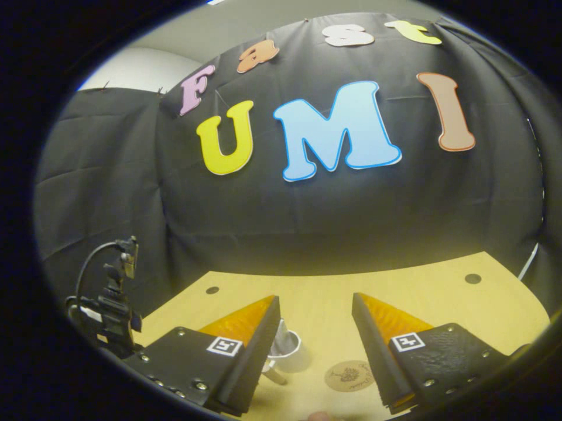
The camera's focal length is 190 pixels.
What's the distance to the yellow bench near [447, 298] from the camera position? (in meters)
Around 0.270 m.
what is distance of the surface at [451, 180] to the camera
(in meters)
Around 0.358 m.
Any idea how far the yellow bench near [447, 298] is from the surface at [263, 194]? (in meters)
Around 0.676 m.
